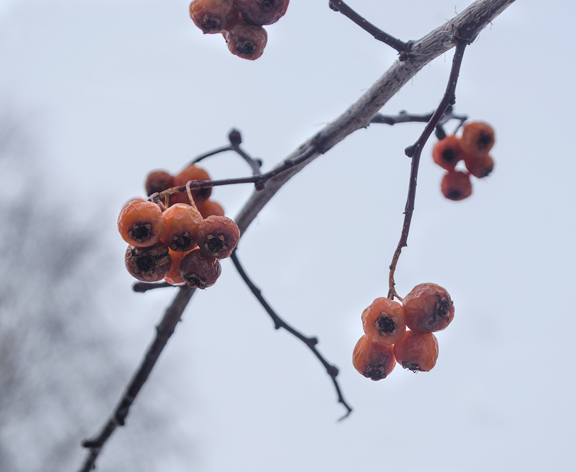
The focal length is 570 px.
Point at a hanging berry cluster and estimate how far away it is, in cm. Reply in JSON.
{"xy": [176, 232], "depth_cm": 11.6}
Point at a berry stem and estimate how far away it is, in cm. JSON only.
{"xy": [417, 152], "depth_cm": 11.7}
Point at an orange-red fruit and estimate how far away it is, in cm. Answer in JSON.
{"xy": [428, 308], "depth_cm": 11.5}
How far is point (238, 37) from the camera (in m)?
0.121
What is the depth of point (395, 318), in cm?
11.6
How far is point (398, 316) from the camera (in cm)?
11.6
